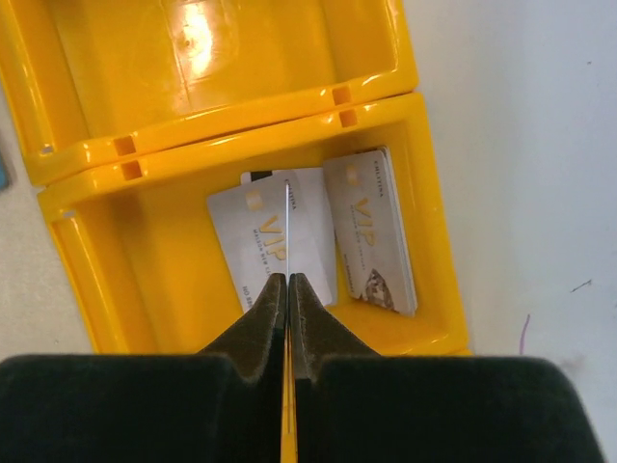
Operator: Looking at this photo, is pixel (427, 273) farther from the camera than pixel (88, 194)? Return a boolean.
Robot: true
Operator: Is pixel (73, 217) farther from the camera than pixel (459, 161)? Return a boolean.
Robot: false
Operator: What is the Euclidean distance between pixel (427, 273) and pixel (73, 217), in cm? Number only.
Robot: 16
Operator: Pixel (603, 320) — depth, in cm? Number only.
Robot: 20
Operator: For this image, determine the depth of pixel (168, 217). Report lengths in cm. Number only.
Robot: 23
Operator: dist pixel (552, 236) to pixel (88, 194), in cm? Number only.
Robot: 21
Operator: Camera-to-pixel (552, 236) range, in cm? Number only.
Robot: 21
